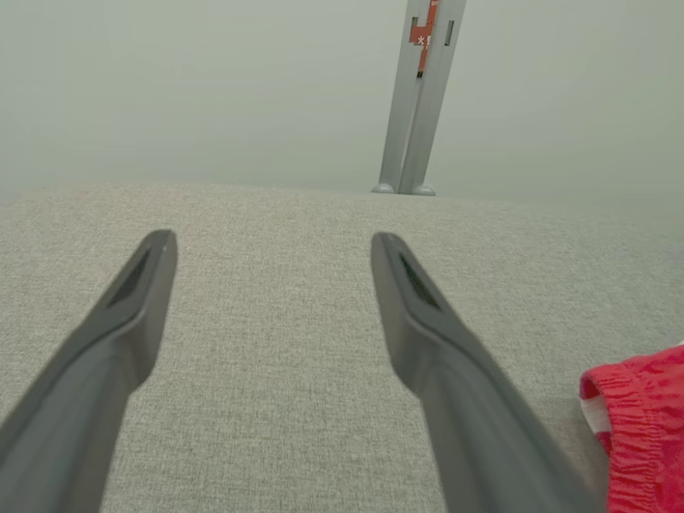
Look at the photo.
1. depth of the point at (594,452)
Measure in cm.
25.1
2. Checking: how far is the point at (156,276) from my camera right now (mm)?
86
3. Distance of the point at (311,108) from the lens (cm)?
72.7
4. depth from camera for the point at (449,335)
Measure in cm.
8.5
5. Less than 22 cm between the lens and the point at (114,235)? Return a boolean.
false
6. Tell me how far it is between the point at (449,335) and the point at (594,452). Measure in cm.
21.0
